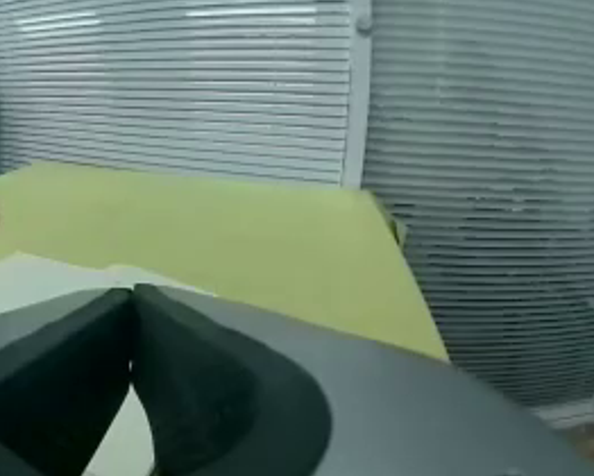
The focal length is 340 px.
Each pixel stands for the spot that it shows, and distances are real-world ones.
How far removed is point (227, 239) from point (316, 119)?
327mm

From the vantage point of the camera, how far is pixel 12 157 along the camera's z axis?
0.70 metres

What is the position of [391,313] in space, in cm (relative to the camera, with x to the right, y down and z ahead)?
(9.8, 7.9, 39.5)

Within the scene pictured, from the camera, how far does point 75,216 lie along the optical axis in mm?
475

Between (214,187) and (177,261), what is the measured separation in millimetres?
282

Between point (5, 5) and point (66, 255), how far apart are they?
73.9 centimetres

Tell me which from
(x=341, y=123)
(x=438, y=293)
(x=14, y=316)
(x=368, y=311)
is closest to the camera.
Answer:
(x=14, y=316)

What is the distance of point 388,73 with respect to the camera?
66.1 centimetres

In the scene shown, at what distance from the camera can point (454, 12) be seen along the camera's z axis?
0.61 metres

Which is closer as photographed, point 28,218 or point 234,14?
point 28,218

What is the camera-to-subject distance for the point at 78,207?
0.50 metres

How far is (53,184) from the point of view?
56.3cm

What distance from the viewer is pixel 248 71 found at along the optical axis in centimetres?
62.8

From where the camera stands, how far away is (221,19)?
0.58m

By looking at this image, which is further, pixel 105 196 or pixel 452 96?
pixel 452 96

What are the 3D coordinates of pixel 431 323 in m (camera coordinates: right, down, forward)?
(0.138, 0.089, 0.387)

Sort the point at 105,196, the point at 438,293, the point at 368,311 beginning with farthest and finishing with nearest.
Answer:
1. the point at 438,293
2. the point at 105,196
3. the point at 368,311

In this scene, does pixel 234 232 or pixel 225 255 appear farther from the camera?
pixel 234 232

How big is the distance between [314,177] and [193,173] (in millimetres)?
254

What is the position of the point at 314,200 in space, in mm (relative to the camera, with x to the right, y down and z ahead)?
(31, -66, 658)

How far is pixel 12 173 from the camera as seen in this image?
22.89 inches

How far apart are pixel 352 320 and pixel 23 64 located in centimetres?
88.3

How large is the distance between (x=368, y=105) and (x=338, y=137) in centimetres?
8.3
